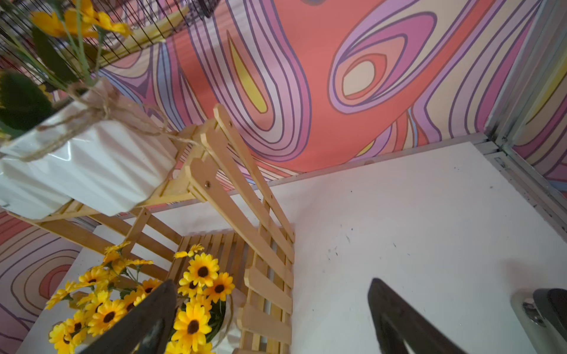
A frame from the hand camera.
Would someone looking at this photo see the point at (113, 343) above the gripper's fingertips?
no

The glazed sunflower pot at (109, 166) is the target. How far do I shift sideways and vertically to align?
left by 13.3 centimeters and up by 2.3 centimeters

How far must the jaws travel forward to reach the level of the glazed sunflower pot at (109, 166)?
8.2 centimeters

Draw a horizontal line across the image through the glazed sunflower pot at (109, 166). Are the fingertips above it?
no

